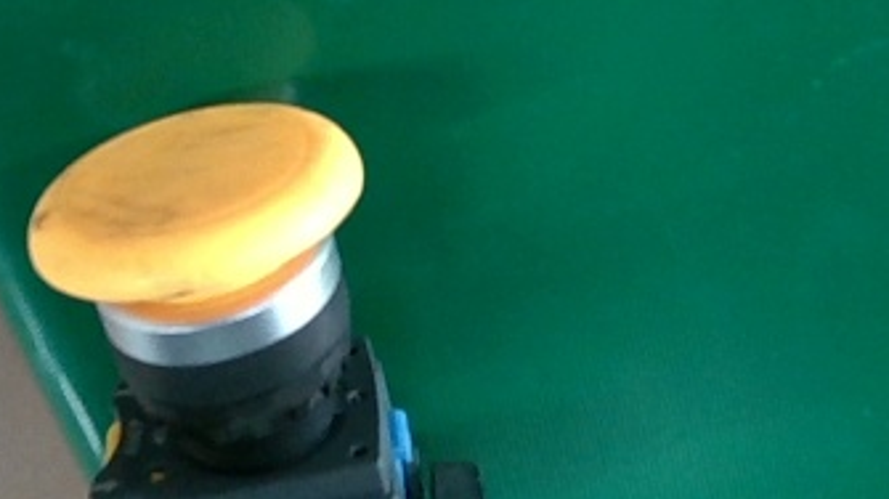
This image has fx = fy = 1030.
Input: Tell me if the yellow button is wider than 6 cm.
Output: No.
